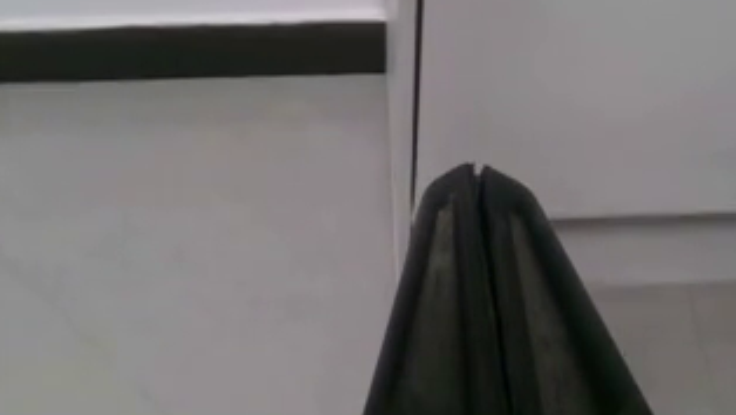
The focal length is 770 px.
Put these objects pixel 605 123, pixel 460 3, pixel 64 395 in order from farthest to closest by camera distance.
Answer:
pixel 64 395 → pixel 605 123 → pixel 460 3

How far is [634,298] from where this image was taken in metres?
0.753

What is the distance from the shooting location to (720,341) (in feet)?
2.391

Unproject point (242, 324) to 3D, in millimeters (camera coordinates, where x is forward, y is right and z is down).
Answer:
(742, -120, 113)

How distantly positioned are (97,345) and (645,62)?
54.8cm

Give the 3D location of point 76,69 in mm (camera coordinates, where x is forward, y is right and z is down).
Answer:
(862, -320, -151)

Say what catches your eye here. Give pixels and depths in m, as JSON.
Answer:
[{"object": "floor", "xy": [19, 378], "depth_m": 0.716}]

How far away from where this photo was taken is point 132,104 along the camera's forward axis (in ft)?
2.851

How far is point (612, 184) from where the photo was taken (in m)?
0.586

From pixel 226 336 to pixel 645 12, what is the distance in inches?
18.96

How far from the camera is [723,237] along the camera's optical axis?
0.746m

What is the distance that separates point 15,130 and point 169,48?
0.191m

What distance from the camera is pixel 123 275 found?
768mm

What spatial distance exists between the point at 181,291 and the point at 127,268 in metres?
0.061

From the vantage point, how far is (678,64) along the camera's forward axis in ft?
1.557

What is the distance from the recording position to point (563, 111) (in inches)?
20.03

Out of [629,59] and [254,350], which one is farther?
[254,350]

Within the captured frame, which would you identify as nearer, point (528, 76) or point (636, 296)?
point (528, 76)
